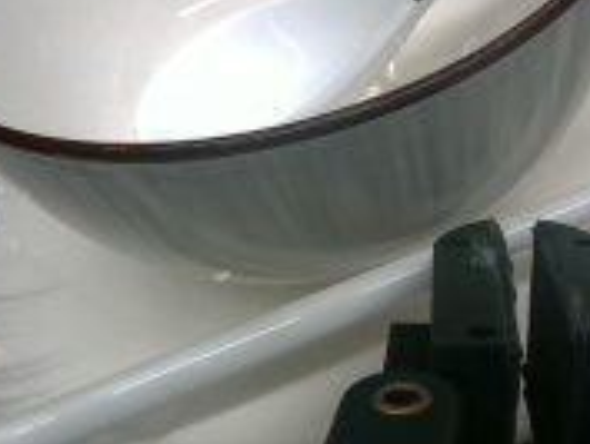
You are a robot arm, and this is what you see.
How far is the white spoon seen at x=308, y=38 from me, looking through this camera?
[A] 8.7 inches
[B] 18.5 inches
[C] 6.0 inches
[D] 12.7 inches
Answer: C
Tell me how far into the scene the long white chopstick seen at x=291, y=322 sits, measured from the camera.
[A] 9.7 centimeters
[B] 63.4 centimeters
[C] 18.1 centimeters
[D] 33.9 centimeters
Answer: A
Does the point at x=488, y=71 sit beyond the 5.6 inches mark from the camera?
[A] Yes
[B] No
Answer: B
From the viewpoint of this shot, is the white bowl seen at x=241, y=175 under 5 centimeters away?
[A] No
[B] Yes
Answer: A
